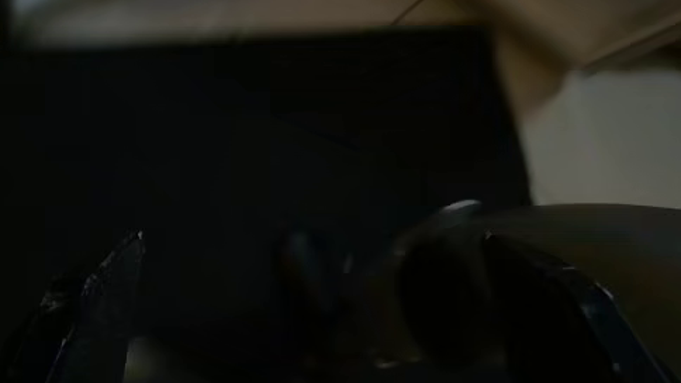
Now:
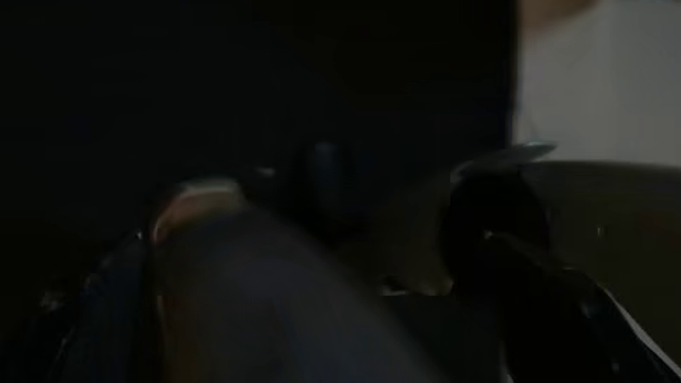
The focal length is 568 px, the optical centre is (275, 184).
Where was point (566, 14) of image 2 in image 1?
[546, 98]
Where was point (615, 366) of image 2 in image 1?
on the gripper
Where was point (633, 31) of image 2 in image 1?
[599, 102]
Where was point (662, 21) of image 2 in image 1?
[616, 91]
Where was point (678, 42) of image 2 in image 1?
[634, 104]
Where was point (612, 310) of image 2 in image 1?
on the gripper
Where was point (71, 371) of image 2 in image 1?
on the gripper
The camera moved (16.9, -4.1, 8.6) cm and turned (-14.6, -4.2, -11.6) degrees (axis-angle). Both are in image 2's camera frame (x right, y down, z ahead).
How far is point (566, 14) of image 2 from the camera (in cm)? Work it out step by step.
Same point in image 1: (546, 98)
Lens distortion: small
Without the rotation = (546, 98) rotated by (14.6, 4.2, 11.6) degrees = (647, 4)
Shift in x = 647 - 566 = 81 px
Pixels from centre = 647 - 275 = 372 px
Depth = (focal length * move right - pixels from centre * move ahead) / shift = (568 * 16.9 - 372 * 8.6) / 81 = (9599.2 - 3199.2) / 81 = 6400 / 81 = 79.0 cm
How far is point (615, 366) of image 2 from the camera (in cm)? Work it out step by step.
Same point in image 1: it moves with the camera, so can't triangulate
Estimated depth ≈ 7.2 cm
